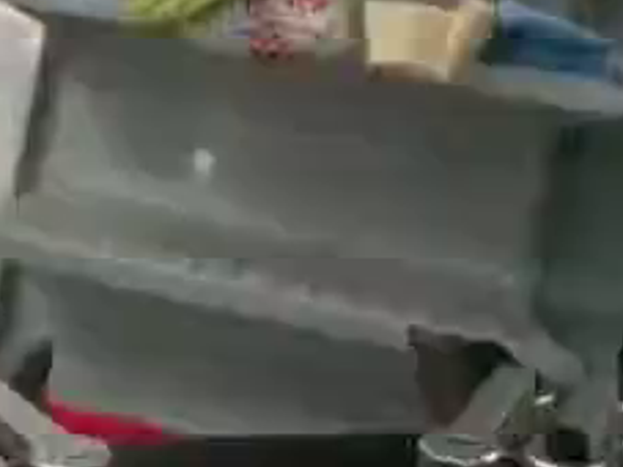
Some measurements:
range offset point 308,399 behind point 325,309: 0.36 m.
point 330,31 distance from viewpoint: 1.19 m.
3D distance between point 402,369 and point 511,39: 0.62 m.
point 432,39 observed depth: 1.21 m.
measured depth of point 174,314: 1.61 m.
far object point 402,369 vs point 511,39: Point 402,369.
